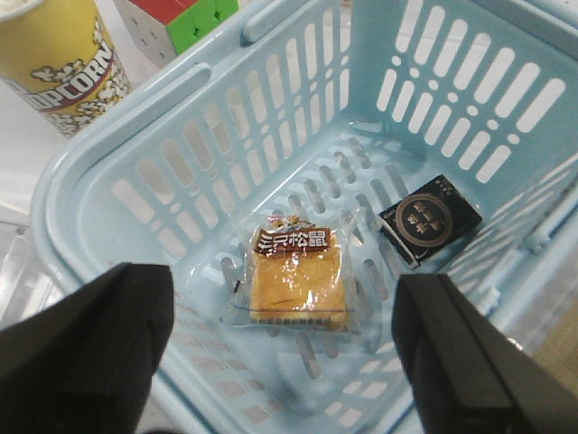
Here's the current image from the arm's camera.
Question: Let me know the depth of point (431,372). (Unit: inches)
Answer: 3.3 inches from the camera.

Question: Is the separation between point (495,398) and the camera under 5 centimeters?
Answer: No

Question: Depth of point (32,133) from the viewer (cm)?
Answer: I'd estimate 47.3 centimeters.

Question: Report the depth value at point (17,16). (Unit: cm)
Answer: Somewhere near 30.5 centimeters.

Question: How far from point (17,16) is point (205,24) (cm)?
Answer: 18.3 centimeters

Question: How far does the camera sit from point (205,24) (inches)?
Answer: Somewhere near 17.7 inches.

